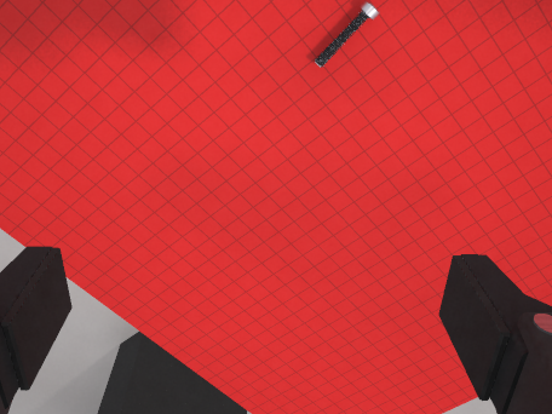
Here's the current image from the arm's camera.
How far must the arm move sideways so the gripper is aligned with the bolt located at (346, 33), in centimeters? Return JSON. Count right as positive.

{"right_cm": 4.2}

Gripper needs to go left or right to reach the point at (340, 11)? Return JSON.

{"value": "right"}

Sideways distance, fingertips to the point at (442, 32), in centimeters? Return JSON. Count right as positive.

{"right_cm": 8.9}

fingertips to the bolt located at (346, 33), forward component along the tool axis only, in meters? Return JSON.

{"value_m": 0.133}

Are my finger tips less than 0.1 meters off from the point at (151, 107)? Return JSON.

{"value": false}

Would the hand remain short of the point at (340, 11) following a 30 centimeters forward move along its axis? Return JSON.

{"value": false}

